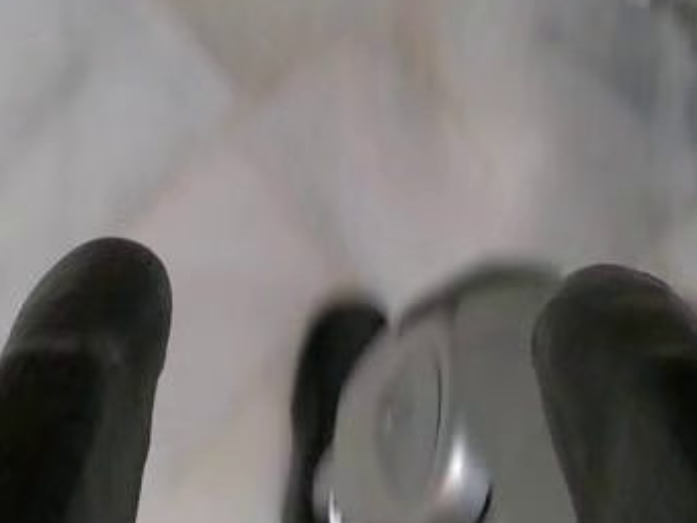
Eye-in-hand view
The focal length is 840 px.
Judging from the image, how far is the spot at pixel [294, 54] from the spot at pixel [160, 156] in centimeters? 12.2 cm.
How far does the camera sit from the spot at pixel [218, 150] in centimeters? 59.2 cm.
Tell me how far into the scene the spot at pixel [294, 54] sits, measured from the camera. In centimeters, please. 60.2 cm.
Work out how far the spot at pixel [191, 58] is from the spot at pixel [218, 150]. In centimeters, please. 6.9 cm.
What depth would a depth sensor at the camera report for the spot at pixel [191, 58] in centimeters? 59.0 cm.
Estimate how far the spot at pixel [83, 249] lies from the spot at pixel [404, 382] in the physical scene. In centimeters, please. 20.8 cm.
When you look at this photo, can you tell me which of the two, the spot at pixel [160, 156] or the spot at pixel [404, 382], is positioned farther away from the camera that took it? The spot at pixel [160, 156].
